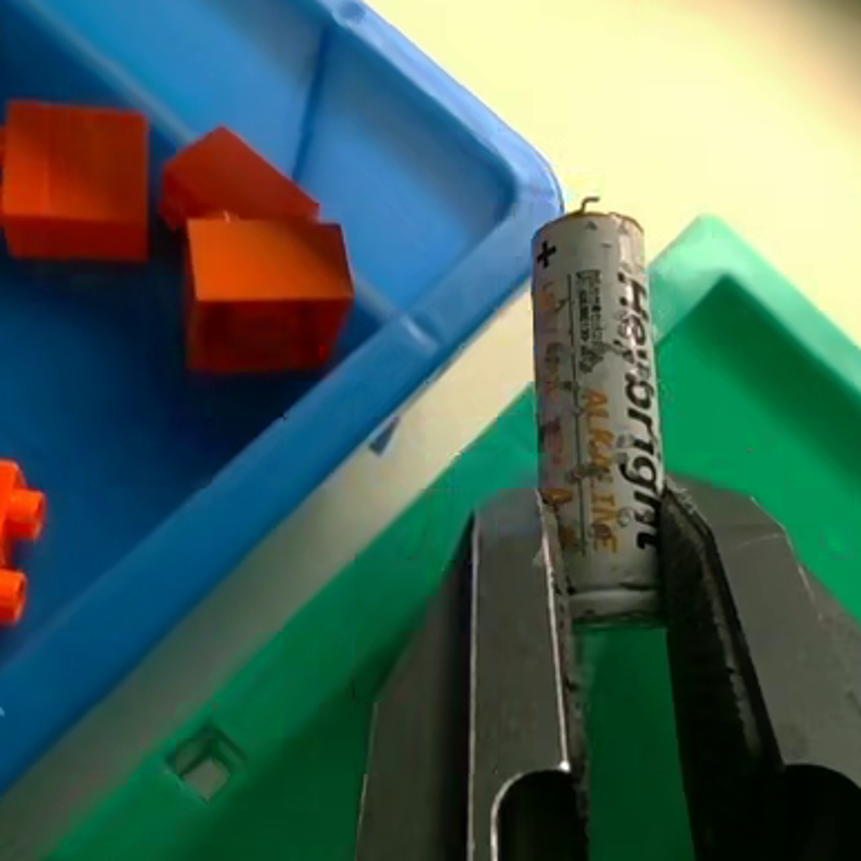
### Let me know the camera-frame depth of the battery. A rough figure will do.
Approx. 95 mm.

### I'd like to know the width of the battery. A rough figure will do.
Approx. 14 mm.

